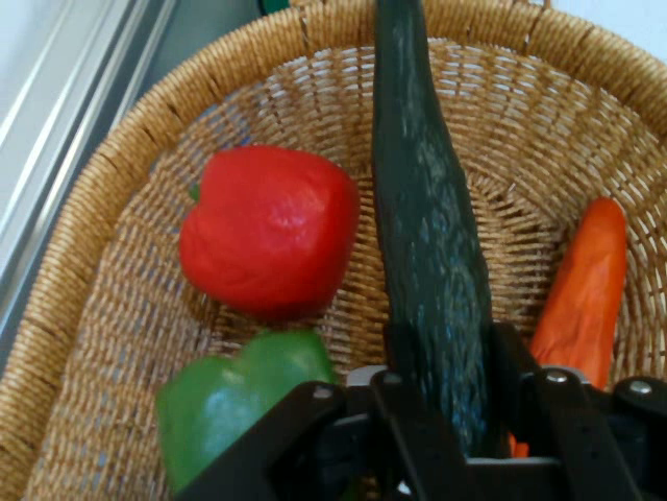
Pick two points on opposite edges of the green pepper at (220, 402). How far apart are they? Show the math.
Real size ≈ 6.4 cm
Endpoints: (160, 445), (316, 335)
Size in the image = sqrt((316 - 160)^2 + (445 - 335)^2) = 191 px
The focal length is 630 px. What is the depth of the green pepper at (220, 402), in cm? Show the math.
Distance from the camera = focal length * real size / size in the image = 630 * 6.4 / 191 = 21.1 cm
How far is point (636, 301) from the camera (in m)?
0.262
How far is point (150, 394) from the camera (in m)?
0.277
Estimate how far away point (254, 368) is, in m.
0.215
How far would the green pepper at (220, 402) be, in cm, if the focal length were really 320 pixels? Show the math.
Distance from the camera = focal length * real size / size in the image = 320 * 6.4 / 191 = 10.7 cm
